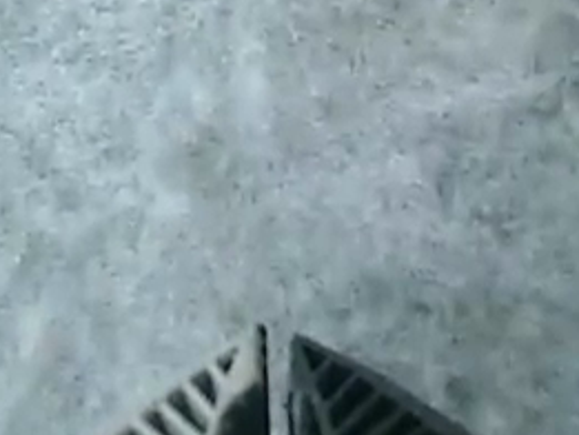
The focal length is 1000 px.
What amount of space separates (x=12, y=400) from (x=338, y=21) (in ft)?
0.264

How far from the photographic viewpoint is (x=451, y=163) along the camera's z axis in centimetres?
16.0

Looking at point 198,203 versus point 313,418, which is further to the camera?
point 198,203

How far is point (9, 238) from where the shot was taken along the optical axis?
166 millimetres

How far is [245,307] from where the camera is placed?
158 millimetres

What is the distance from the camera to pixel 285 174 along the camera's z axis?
16.3 centimetres

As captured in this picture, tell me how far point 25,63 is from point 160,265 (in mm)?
44

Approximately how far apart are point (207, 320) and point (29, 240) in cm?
3.2

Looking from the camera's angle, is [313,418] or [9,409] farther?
[9,409]

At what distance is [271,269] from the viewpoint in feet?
0.521

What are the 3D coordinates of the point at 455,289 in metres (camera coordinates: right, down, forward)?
(0.026, 0.011, 0.154)

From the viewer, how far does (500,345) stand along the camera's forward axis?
15.1 centimetres

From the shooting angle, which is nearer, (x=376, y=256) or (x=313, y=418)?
(x=313, y=418)

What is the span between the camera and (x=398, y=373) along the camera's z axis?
0.152 m

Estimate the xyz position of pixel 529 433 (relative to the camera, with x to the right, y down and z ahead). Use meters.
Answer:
(0.036, 0.032, 0.147)

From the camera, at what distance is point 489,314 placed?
6.00 inches

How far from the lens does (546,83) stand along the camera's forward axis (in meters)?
0.162

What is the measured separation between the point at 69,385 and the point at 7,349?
0.038 ft

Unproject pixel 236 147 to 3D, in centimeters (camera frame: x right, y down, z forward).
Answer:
(-0.9, -1.2, 16.6)
